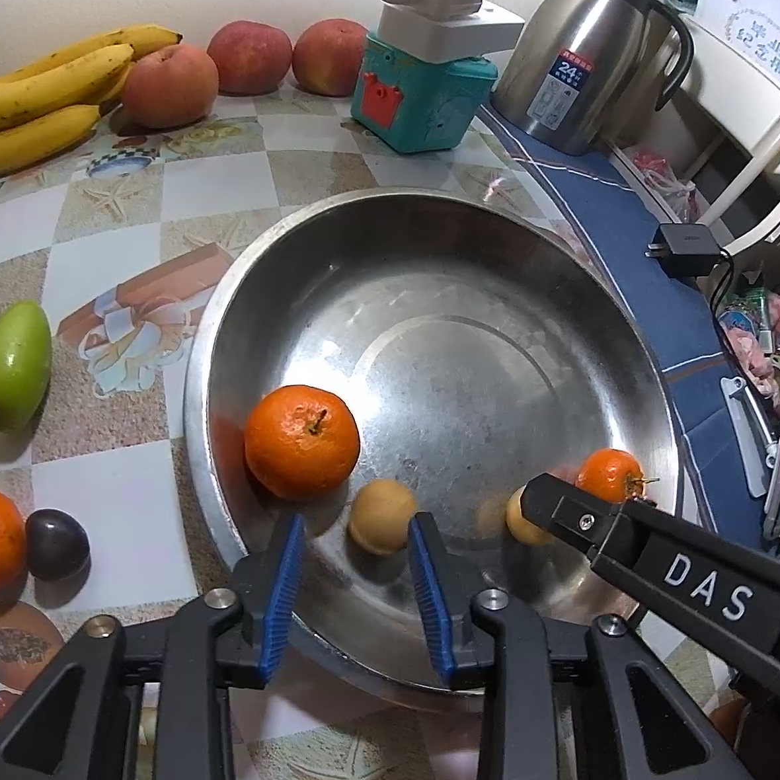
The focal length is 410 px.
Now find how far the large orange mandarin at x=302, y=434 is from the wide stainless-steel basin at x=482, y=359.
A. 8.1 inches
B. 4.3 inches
B.

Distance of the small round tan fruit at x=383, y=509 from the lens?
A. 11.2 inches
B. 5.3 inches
B.

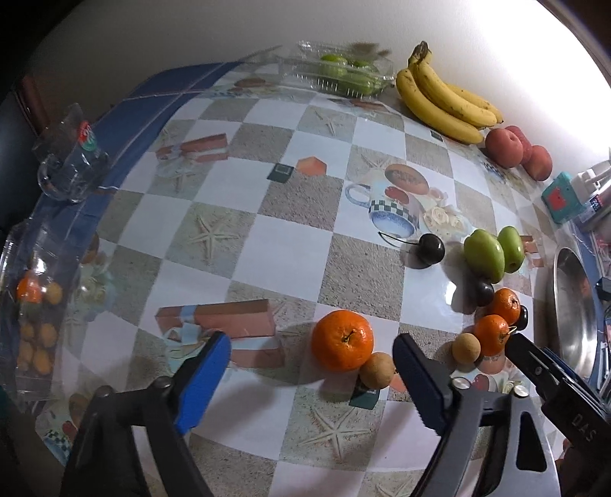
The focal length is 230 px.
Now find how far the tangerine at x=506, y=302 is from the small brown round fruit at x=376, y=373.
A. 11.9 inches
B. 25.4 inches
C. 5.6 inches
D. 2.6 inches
C.

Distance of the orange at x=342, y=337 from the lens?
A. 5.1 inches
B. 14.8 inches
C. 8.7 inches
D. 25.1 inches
A.

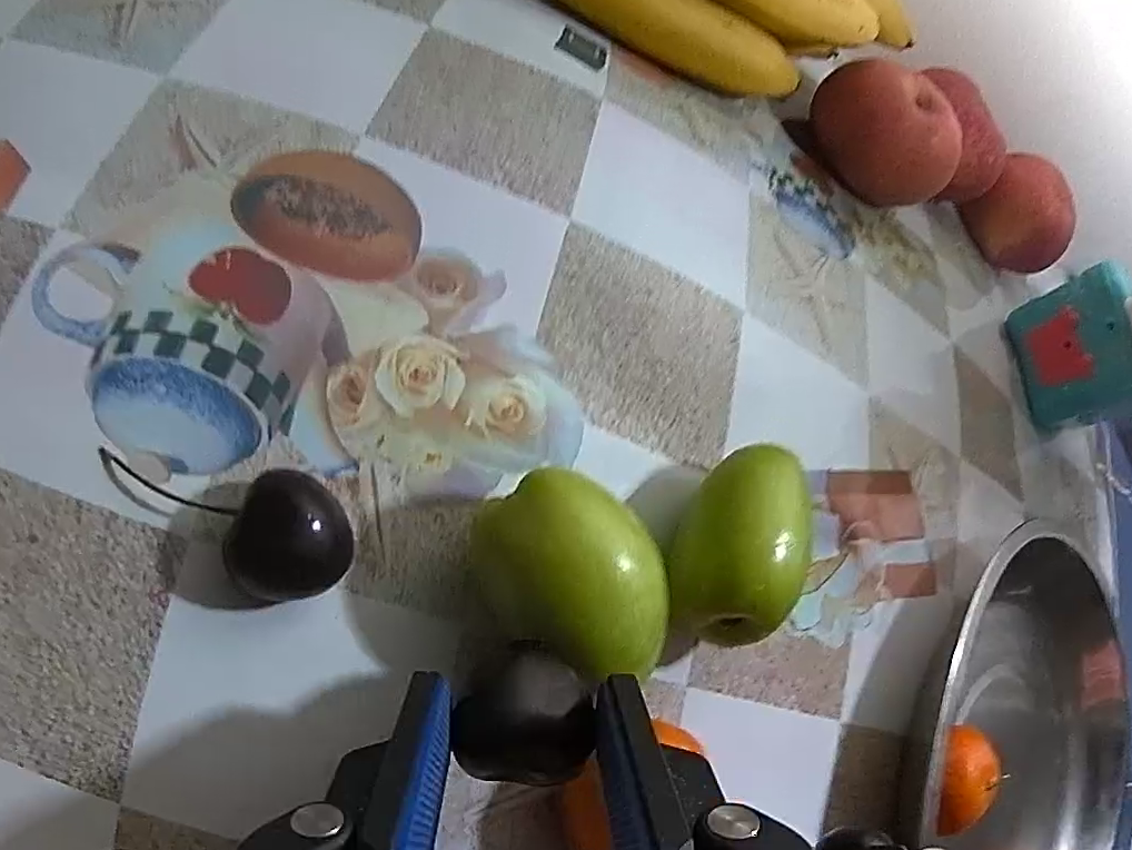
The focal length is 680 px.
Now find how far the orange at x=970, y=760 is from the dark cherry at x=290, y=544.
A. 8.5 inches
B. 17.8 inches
A.

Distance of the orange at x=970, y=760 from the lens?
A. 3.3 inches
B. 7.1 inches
B.

